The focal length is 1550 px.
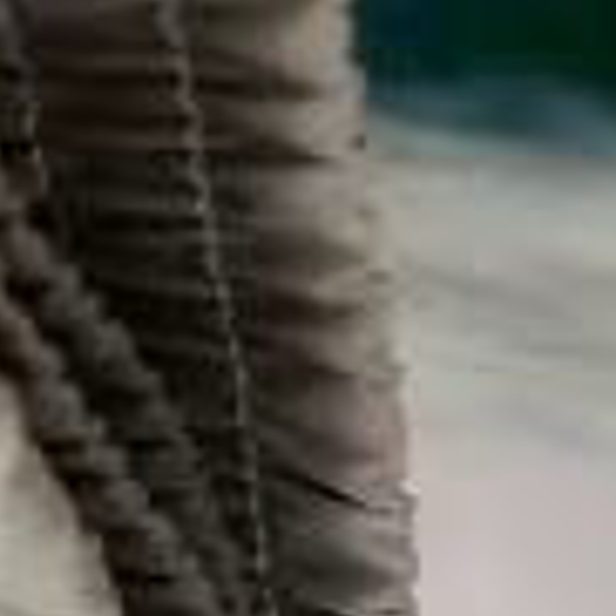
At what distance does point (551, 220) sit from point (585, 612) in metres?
0.038

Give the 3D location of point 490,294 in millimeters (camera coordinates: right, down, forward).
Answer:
(15, -1, 139)

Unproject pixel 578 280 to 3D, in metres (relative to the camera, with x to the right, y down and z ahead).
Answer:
(0.022, -0.002, 0.134)

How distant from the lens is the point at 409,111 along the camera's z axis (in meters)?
0.135

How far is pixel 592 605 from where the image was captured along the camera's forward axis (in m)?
0.147

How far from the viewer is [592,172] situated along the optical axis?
13.0 centimetres

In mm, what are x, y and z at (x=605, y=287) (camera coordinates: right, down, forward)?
(24, -1, 133)

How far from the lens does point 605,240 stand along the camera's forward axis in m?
0.132

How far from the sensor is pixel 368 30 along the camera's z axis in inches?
5.27

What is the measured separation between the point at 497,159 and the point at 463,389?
22mm

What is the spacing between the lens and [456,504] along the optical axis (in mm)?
149

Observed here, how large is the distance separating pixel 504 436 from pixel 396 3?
0.039 metres

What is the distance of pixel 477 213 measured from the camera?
0.446 feet

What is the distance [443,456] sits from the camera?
5.81 inches

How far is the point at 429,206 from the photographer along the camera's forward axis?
0.451 feet
